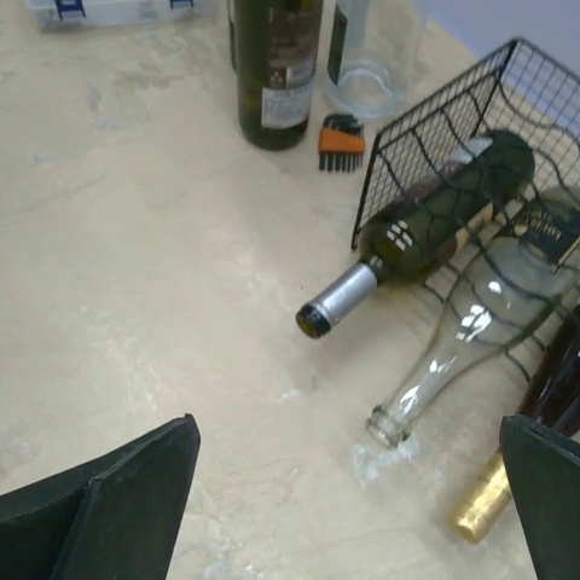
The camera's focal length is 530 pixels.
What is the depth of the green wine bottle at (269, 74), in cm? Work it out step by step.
Physical span ~ 7.1 cm
Edge pixels: (237, 74), (314, 74)
Span in the image = 314 - 237 = 77 px
Depth = focal length * physical span / span in the image = 530 * 7.1 / 77 = 48.9 cm
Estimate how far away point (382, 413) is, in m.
0.374
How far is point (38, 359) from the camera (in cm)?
41.2
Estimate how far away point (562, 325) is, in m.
0.450
